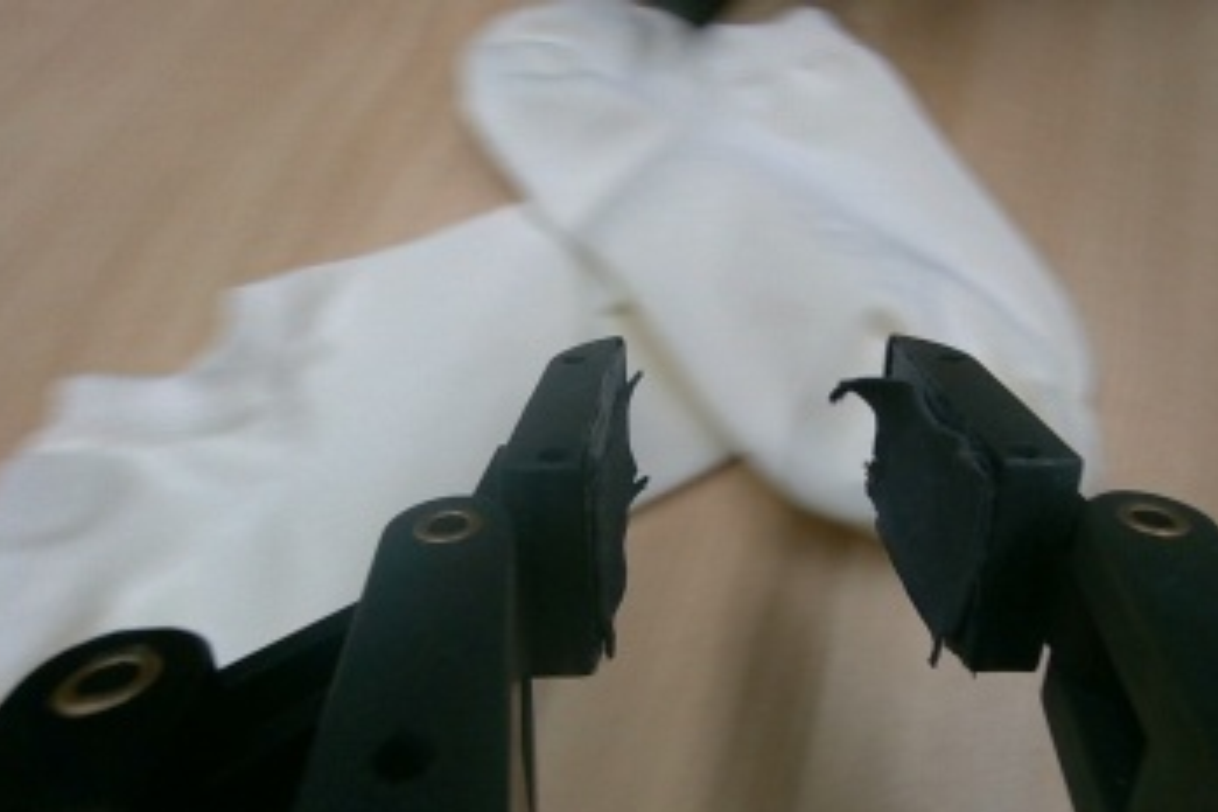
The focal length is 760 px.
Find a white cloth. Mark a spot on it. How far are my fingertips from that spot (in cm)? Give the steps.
Where the fingertips would meet: at (776, 463), depth ≈ 11.2 cm
White cloth: at (754, 225), depth ≈ 16.4 cm
Ahead = object depth − fingertip depth = 16.4 − 11.2 = 5.2 cm
Right of the fingertips ≈ 0.0 cm
Down from the fingertips ≈ -4.8 cm
Total distance = √(ahead² + right² + down²) = √(5.2² + 0.0² + (-4.8)²) = 7.1 cm
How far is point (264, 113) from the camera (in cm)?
20.2
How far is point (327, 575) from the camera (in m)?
0.14
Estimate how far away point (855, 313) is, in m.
0.14
